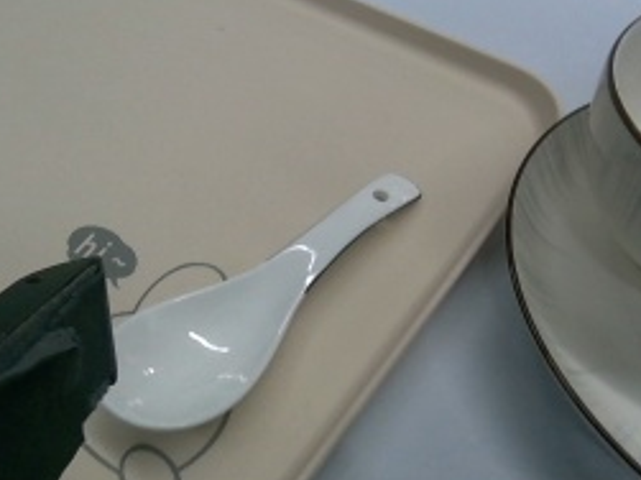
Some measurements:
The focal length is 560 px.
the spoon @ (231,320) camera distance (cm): 18.1
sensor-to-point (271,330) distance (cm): 17.9
